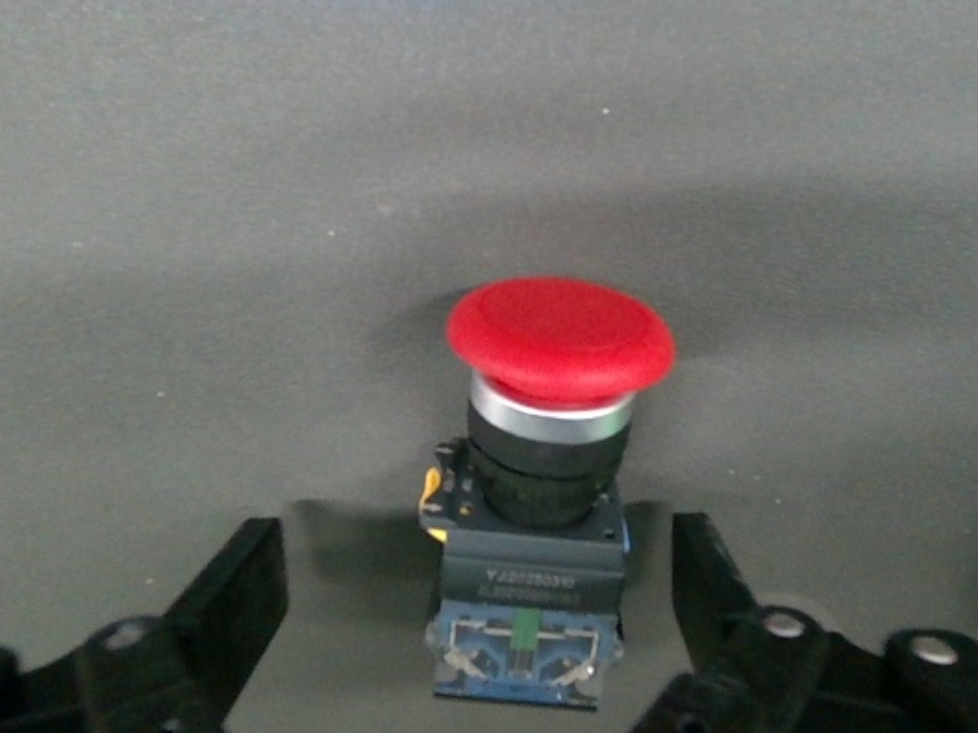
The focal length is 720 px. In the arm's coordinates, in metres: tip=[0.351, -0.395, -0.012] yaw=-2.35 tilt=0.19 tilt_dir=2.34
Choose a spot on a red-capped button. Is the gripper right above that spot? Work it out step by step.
Red-capped button: pixel (554, 339)
Where the gripper would land: (481, 567)
Gap right in the image ~ 0.015 m
Gap up in the image ~ 0.066 m
Image right, in the arm's axes = (cos(yaw), sin(yaw)) = (cos(-2.35), sin(-2.35)) = (-0.703, -0.711)
Image up, in the arm's axes = (-sin(yaw), cos(yaw)) = (0.711, -0.703)
Move = gap right * image right + gap up * image up = 0.015 * (-0.703, -0.711) + 0.066 * (0.711, -0.703) = (0.036, -0.057) m
New position = tip + move = (0.351, -0.395) + (0.036, -0.057) = (0.387, -0.452) m
Length of the move = sqrt(0.036**2 + (-0.057)**2) = 0.067 m
Lined up (within 0.02 m)? 0.067 >= 0.02, so no
